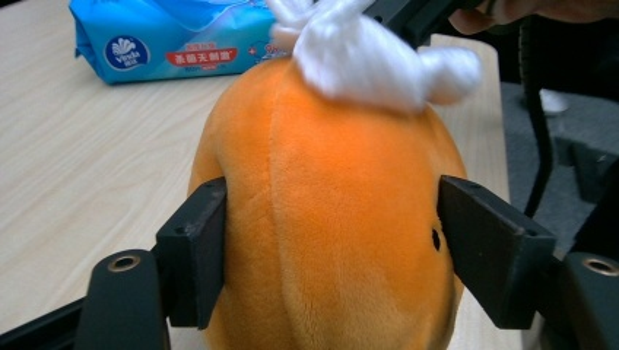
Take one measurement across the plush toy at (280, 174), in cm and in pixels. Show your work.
Real span: about 7.1 cm
Edge pixels: (193, 167), (437, 187)
Span in pixels = sqrt((437 - 193)^2 + (187 - 167)^2) = 245 px
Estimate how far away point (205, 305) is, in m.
0.07
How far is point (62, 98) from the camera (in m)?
0.28
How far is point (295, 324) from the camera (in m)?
0.07
